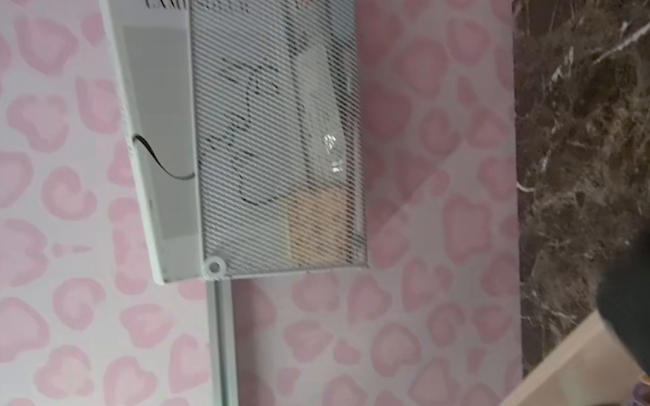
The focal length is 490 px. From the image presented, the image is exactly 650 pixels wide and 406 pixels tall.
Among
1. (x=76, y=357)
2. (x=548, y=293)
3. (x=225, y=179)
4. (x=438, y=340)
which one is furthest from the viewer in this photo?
(x=438, y=340)

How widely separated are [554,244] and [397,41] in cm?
31.9

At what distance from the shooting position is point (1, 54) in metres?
0.606

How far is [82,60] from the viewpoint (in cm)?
61.7

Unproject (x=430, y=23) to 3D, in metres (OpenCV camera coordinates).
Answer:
(0.143, -0.218, 0.677)

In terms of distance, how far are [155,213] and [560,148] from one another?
0.433 m

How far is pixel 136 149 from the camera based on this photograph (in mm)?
481

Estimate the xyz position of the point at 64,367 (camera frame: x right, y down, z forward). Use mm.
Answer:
(-308, 186, 595)

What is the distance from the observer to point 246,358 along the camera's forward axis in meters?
0.626

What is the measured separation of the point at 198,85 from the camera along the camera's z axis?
1.666 ft

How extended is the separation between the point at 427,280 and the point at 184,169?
34.7 centimetres

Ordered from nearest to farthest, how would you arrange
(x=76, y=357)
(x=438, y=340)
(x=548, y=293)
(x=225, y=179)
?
(x=225, y=179), (x=548, y=293), (x=76, y=357), (x=438, y=340)

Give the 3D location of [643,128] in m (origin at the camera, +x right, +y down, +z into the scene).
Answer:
(0.283, -0.061, 0.421)

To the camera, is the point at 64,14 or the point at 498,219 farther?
the point at 498,219

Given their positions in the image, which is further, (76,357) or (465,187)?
(465,187)

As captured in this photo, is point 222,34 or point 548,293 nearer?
point 222,34

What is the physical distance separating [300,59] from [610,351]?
0.397 metres

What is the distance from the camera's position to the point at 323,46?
54.8 centimetres

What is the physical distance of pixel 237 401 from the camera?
1.921 ft

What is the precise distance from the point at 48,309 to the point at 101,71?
0.875 ft

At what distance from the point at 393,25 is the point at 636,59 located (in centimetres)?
31.9

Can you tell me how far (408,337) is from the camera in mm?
653

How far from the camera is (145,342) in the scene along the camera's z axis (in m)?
0.608
